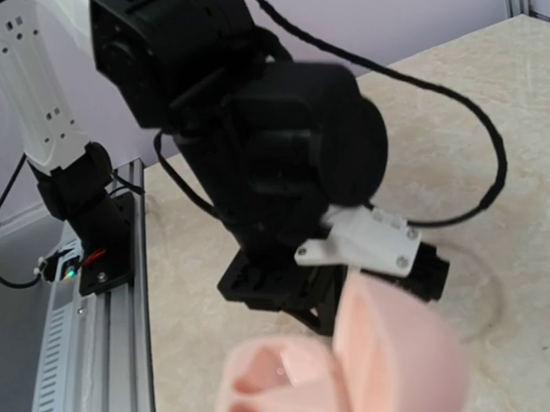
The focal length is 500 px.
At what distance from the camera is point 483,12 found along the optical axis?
84.2 cm

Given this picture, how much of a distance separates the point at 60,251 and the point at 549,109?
66.6 centimetres

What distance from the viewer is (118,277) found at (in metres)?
0.55

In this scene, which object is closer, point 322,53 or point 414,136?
point 414,136

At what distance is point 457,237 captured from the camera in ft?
1.45

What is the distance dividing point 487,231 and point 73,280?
0.48 metres

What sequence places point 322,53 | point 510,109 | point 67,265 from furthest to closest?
point 322,53, point 67,265, point 510,109

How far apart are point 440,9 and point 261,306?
71.1 centimetres

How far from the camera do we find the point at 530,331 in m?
0.34

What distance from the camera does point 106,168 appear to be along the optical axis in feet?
1.90

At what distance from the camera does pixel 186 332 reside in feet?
1.51

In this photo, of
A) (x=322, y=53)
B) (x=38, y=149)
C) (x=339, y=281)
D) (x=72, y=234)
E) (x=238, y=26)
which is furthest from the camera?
(x=322, y=53)

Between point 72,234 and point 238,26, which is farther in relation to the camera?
point 72,234

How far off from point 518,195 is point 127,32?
0.39m

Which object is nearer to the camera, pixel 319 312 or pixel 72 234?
pixel 319 312

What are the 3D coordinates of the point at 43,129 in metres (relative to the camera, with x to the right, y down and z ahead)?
(-0.242, -0.081, 0.490)

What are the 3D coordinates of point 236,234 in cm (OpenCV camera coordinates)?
(-2.5, 1.9, 32.2)

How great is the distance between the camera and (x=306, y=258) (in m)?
0.31

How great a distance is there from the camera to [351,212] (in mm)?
308

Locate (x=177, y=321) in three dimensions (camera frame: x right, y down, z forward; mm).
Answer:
(-96, 113, 476)

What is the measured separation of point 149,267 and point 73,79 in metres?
0.36

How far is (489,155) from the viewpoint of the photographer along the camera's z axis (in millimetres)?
518

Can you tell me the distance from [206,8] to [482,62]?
0.57 meters
